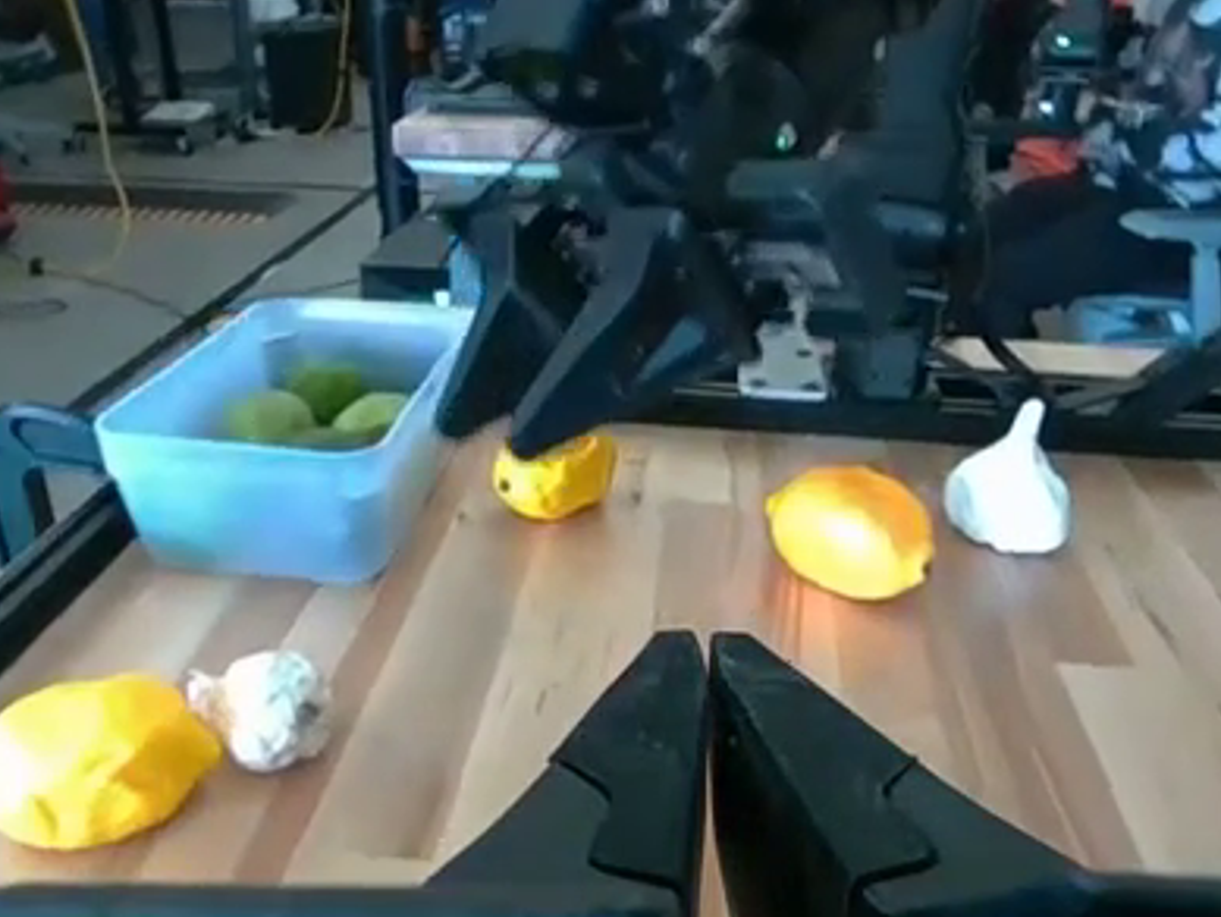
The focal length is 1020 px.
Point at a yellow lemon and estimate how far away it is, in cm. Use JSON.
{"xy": [845, 516], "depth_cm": 43.0}
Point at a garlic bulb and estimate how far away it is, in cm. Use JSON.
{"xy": [1005, 488], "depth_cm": 47.3}
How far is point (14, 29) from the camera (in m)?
4.771
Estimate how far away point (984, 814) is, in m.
0.066
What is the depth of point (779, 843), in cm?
7.4
